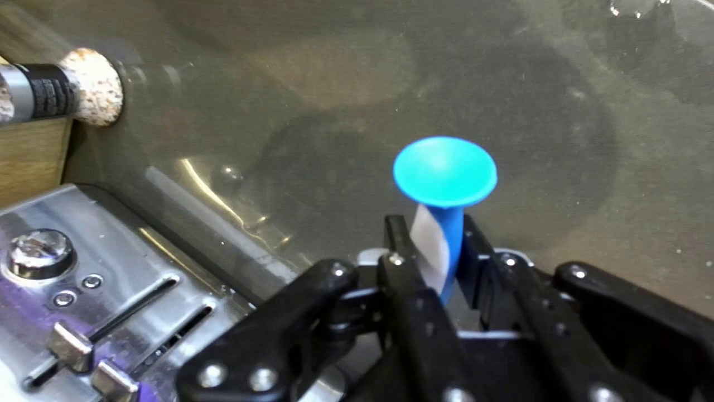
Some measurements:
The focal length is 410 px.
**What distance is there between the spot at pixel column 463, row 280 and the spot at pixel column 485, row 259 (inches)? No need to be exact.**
Approx. 1 inch.

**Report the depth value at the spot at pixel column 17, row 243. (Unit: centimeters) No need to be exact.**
Approx. 26 centimeters.

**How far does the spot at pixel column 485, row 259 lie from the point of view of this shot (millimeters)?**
Approx. 133 millimeters.

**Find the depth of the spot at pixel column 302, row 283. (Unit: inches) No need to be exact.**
Approx. 4 inches.

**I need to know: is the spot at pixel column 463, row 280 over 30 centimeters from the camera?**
No.

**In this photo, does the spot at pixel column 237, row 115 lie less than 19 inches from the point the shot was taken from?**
Yes.

